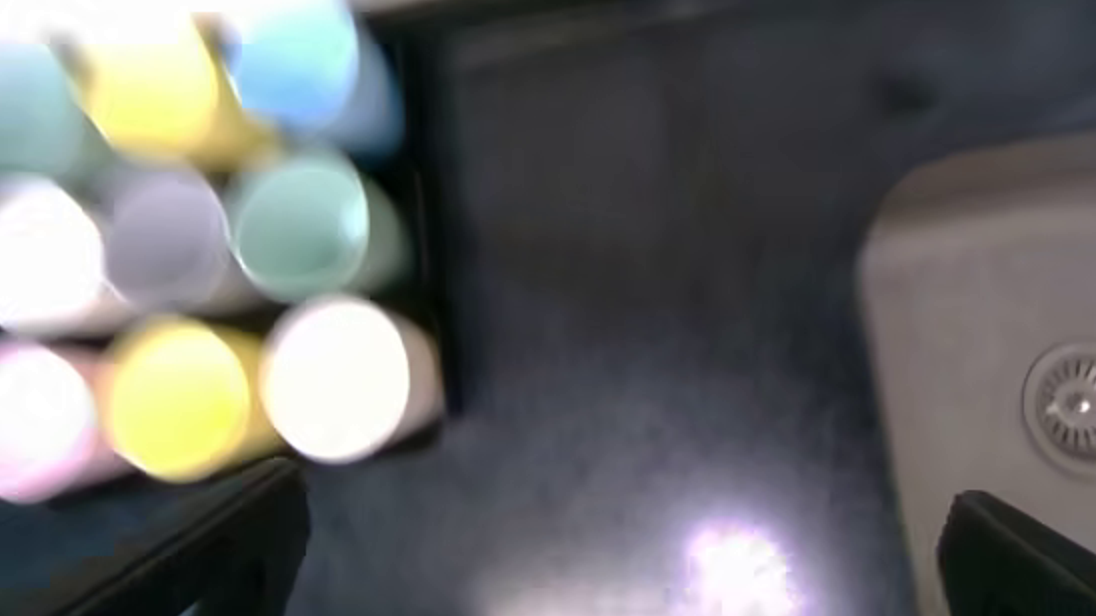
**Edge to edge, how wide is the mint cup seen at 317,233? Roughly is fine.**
About 3 inches

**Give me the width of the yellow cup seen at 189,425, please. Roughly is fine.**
About 3 inches

